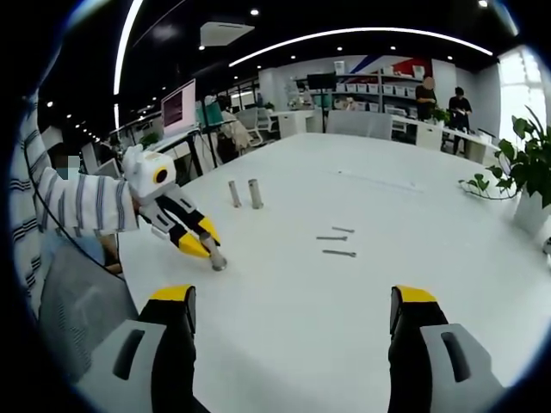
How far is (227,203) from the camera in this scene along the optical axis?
437 mm

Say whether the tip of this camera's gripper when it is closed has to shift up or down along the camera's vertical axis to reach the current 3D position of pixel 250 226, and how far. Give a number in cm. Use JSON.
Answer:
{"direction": "up", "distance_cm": 2.8}

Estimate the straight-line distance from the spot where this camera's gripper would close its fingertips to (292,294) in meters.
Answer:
0.102

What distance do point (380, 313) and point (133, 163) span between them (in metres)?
0.373

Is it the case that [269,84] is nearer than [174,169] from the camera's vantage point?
No

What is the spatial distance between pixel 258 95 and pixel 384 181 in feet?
19.306

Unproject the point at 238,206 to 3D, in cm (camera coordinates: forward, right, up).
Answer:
(41.8, -11.2, 0.6)

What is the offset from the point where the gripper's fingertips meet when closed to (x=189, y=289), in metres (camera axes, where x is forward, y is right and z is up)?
(-0.059, -0.046, 0.026)

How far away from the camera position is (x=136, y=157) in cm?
18.1

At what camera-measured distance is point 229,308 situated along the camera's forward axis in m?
0.204

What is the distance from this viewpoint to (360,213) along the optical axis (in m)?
0.340

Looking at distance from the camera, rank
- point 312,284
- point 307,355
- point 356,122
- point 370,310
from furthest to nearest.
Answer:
point 356,122 > point 312,284 > point 370,310 > point 307,355

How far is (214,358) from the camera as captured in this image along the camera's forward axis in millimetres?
142

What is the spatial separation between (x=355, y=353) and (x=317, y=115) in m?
4.114

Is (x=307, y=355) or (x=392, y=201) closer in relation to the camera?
(x=307, y=355)

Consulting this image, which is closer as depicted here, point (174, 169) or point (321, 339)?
point (321, 339)

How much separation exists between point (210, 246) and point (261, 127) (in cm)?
364.2

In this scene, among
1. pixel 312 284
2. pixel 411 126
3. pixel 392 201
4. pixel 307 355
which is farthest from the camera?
pixel 411 126

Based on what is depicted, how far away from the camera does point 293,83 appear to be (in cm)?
463.5

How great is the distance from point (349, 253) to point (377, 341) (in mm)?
142

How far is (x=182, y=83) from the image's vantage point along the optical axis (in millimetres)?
612

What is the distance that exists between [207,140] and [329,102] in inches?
117.67

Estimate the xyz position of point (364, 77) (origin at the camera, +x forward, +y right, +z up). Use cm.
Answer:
(366.8, 216.3, 360.8)

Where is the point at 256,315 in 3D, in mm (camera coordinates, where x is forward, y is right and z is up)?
(194, -36, -130)

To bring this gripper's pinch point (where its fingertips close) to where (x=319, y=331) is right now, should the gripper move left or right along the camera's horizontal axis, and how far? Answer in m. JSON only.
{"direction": "right", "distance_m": 0.034}

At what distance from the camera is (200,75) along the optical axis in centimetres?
140.2

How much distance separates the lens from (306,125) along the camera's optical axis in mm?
3522
